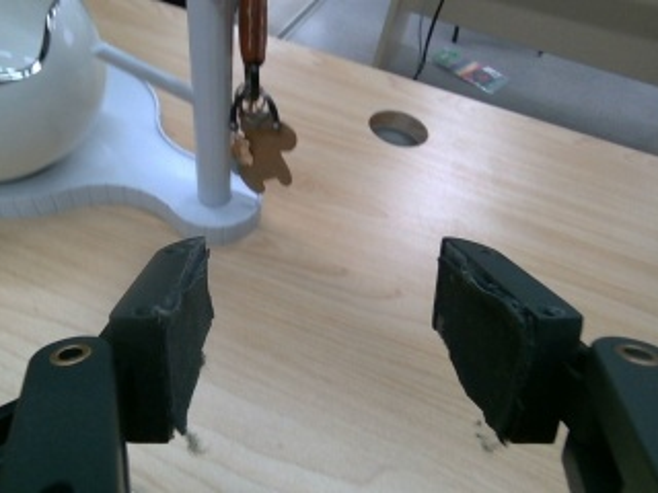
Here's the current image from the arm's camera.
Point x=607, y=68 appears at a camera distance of 139 cm.
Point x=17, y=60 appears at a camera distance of 26 cm.
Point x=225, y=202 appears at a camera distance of 26 cm.
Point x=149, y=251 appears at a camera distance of 25 cm.
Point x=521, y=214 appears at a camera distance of 33 cm.
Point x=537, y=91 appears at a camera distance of 198 cm.
